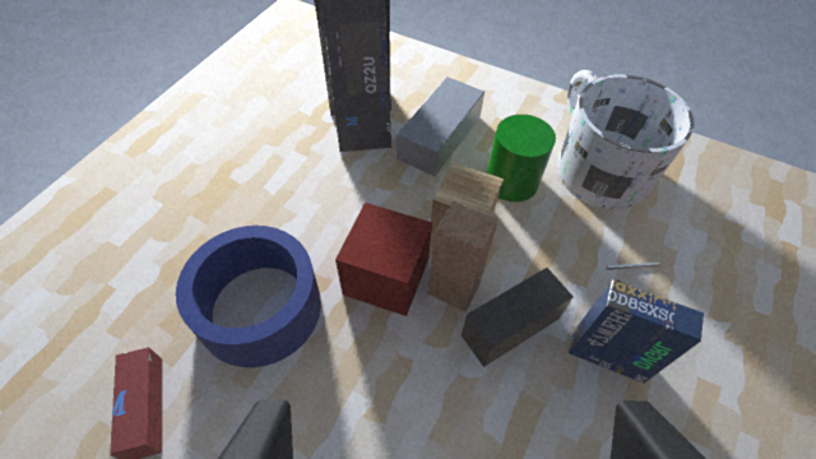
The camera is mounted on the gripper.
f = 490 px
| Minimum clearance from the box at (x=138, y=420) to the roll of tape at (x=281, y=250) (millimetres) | 30 |
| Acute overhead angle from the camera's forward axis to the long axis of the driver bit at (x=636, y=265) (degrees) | 83 |
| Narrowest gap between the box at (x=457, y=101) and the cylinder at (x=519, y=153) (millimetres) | 41 |
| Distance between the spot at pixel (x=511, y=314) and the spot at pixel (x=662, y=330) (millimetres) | 98 |
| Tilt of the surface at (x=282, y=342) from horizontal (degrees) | 90 |
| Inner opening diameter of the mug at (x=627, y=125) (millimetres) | 91 |
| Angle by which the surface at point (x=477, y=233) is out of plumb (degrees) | 90 |
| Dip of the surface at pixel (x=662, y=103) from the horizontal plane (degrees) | 89 |
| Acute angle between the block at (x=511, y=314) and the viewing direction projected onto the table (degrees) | 57 |
